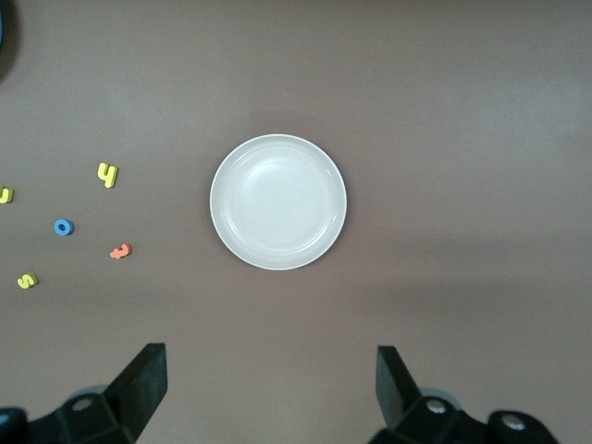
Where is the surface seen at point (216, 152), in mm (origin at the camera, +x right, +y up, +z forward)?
(-121, 106, 533)

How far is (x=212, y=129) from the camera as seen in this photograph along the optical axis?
0.528 metres

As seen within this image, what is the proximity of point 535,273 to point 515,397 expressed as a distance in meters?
0.211

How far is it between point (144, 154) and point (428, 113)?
0.424 metres

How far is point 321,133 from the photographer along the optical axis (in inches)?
20.70

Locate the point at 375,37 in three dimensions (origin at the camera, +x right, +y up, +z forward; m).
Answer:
(0.108, 0.263, 0.502)

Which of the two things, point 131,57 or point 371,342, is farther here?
point 371,342

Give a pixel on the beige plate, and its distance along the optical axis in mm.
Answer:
(277, 202), 539 mm

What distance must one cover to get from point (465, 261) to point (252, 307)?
34.0 centimetres

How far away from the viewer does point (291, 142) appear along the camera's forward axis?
513 mm

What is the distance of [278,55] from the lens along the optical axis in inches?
20.03

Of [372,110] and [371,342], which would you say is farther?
[371,342]

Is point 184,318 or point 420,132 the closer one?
point 420,132

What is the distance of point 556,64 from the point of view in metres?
0.503

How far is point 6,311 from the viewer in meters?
0.581

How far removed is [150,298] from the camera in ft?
1.882

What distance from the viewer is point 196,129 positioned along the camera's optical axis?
1.731 ft

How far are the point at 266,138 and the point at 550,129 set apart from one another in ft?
1.358
